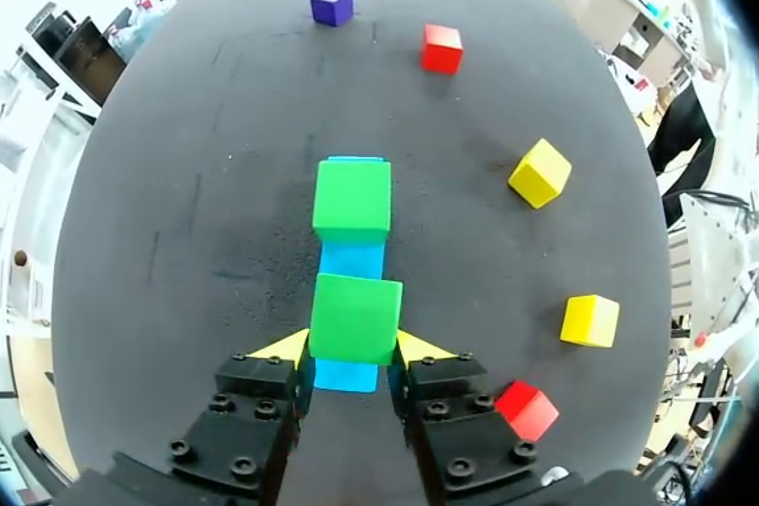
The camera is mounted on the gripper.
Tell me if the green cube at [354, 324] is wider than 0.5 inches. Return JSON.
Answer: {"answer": true}
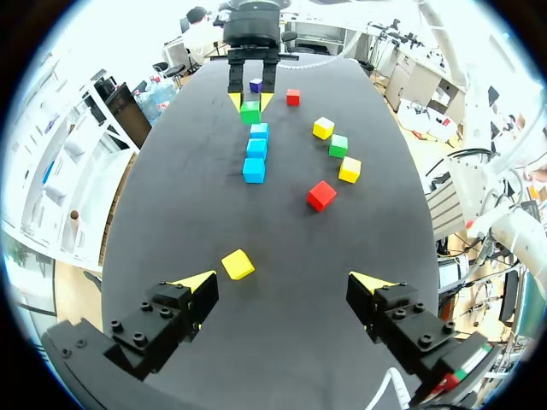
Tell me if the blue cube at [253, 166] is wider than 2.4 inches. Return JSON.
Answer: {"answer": false}
